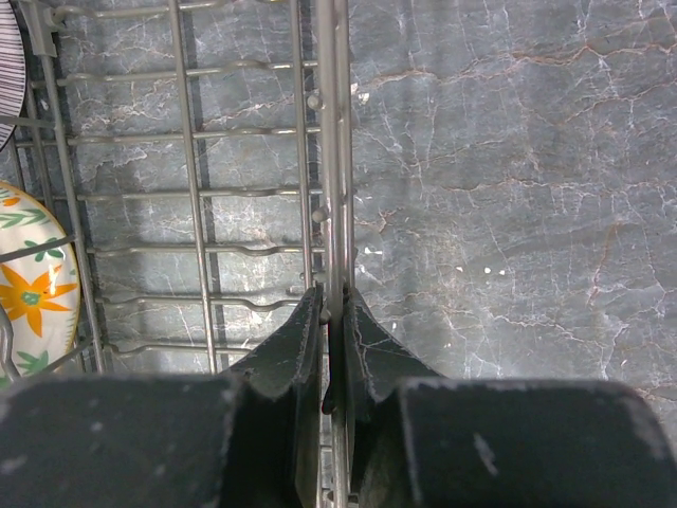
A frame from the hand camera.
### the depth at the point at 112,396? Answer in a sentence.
From the viewpoint of this photo, the point at 112,396 is 3.3 centimeters away.

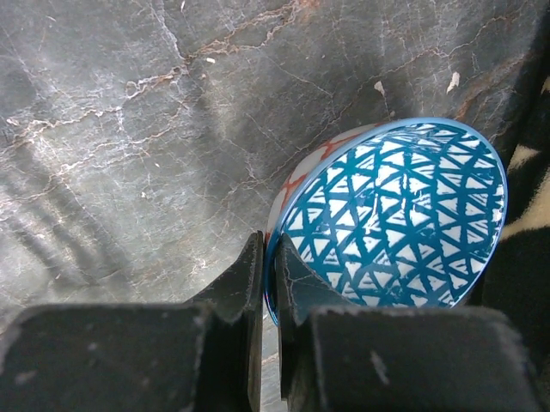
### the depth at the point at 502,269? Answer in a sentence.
From the viewpoint of this photo, the point at 502,269 is 20.6 centimeters away.

